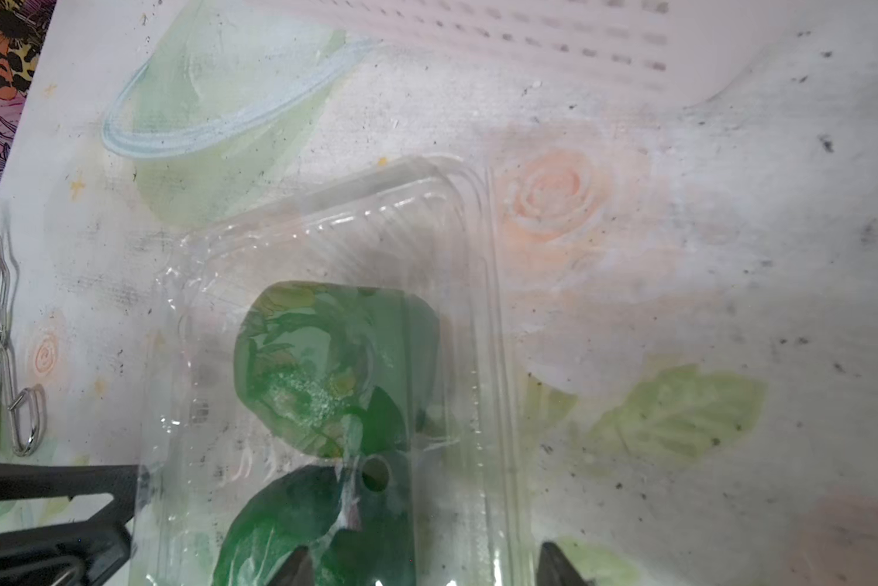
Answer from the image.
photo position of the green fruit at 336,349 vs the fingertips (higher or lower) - higher
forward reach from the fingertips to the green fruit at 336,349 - 0.056 m
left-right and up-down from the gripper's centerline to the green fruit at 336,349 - 0.031 m left, 0.023 m up
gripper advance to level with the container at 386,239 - 0.130 m
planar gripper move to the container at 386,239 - 0.019 m left, 0.041 m up
